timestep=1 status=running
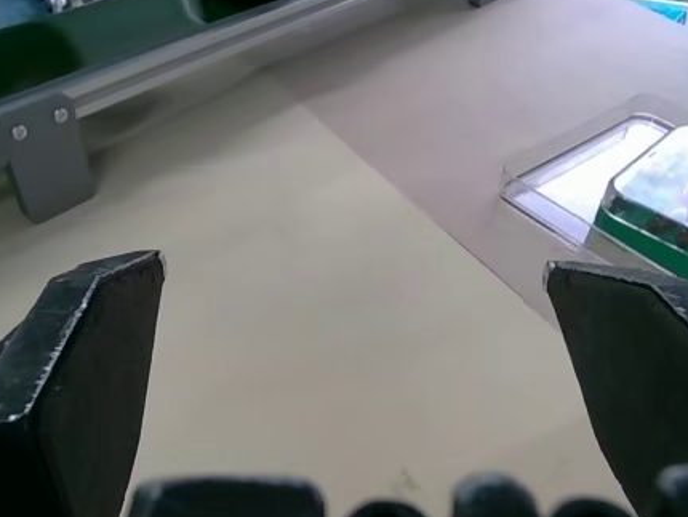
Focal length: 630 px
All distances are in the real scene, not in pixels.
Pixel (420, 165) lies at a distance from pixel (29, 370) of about 15 inches.
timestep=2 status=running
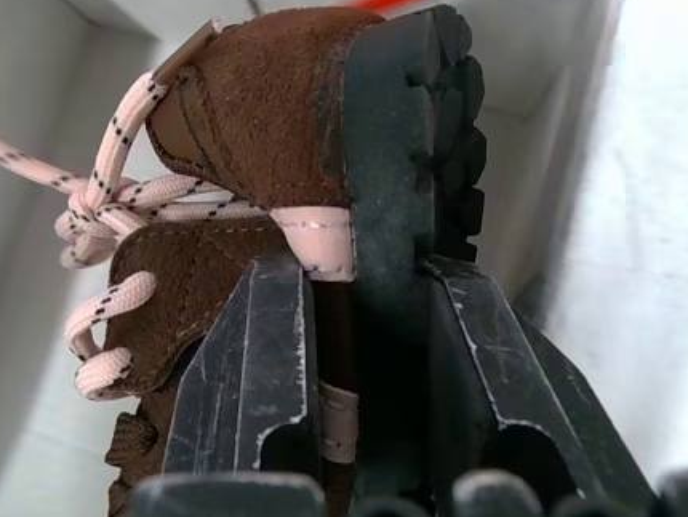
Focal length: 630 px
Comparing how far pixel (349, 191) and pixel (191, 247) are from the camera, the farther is pixel (191, 247).
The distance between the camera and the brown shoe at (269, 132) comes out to 4 inches.
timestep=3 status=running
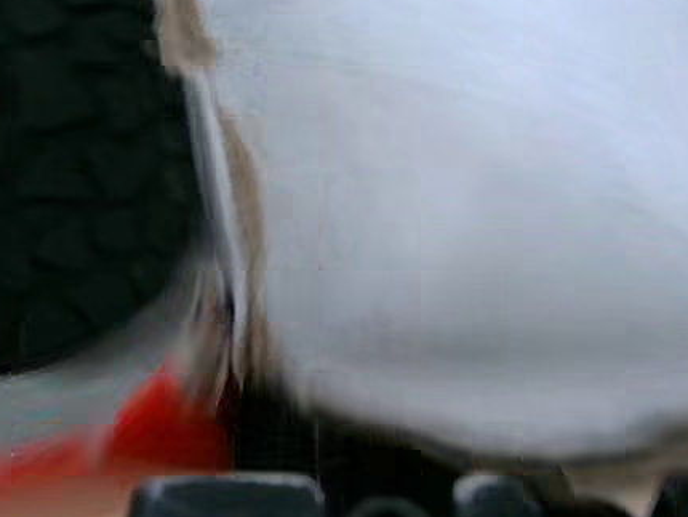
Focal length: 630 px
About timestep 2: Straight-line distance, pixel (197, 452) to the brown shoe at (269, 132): 2 inches.
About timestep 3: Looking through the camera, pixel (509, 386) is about 4 inches away.
